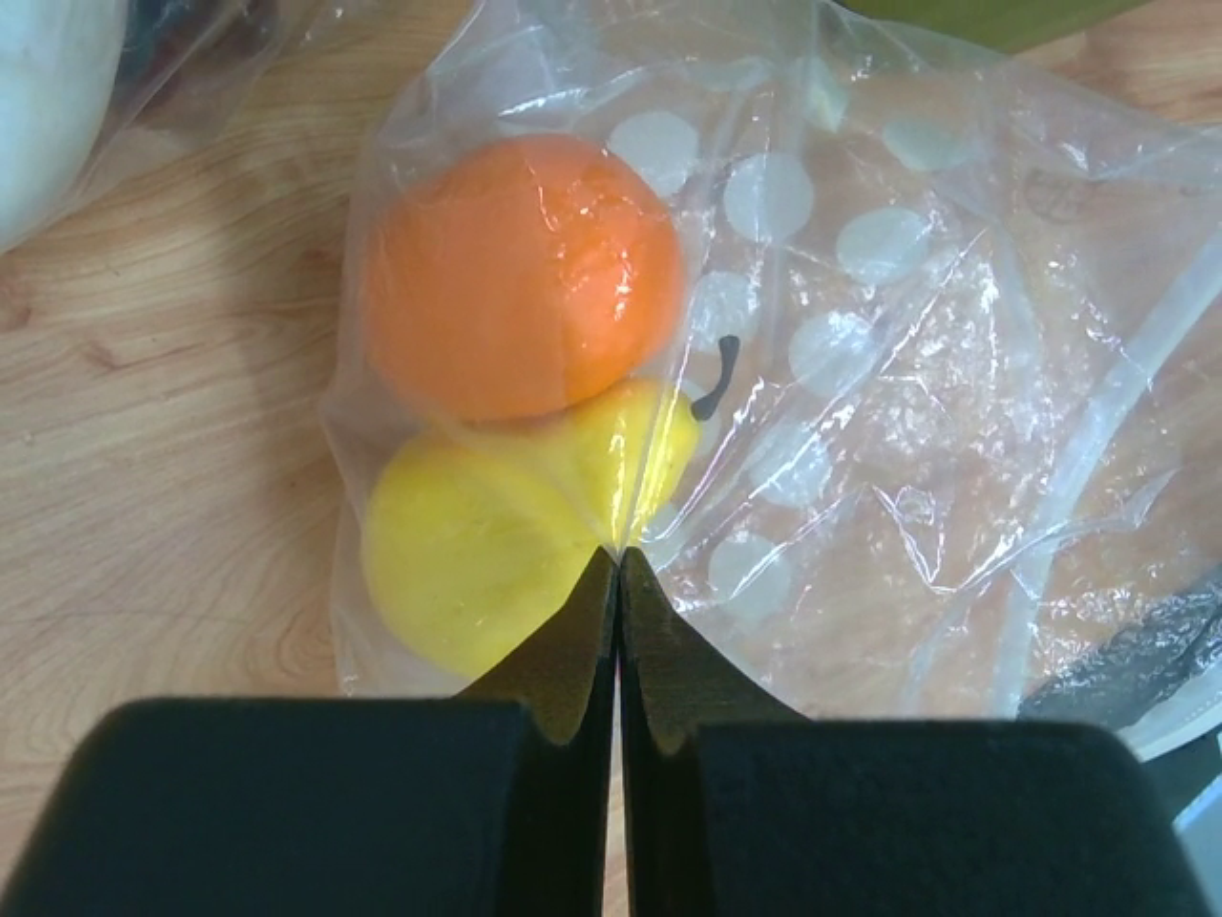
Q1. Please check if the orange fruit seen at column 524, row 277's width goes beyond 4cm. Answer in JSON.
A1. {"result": true}

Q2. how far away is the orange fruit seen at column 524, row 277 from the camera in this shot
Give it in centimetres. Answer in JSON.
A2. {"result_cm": 15.7}

